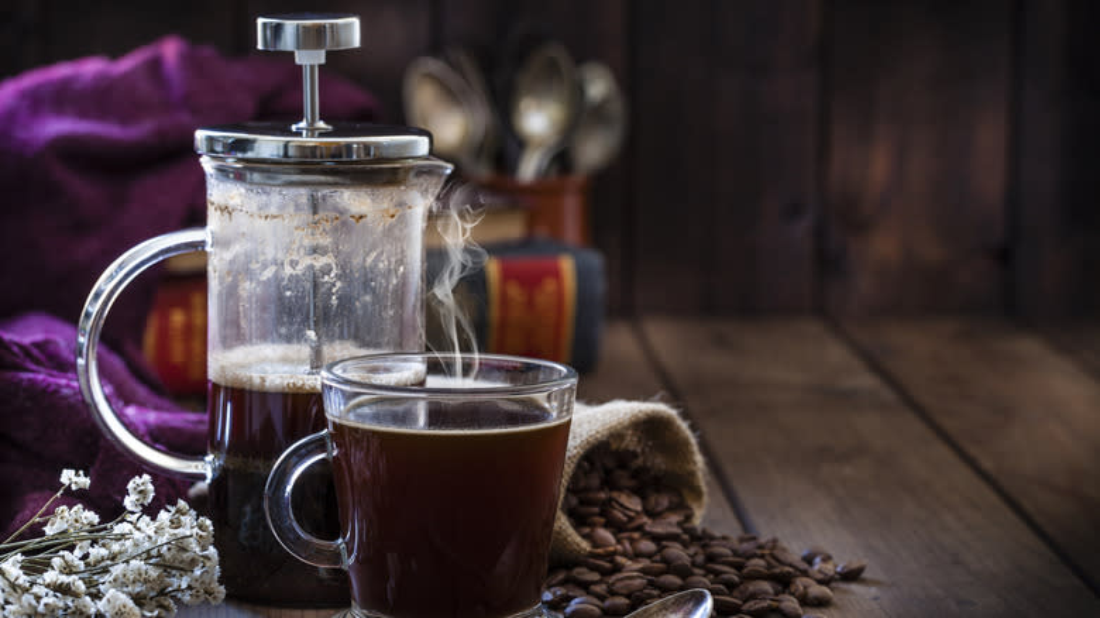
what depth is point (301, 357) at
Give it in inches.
29.8 inches.
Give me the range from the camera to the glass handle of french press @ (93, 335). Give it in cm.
75.3 centimeters.
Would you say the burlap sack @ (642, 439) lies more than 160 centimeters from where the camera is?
No.
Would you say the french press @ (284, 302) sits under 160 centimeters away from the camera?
Yes.
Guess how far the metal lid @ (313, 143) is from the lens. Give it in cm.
72.2 centimeters.
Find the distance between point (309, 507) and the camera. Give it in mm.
754 millimeters.
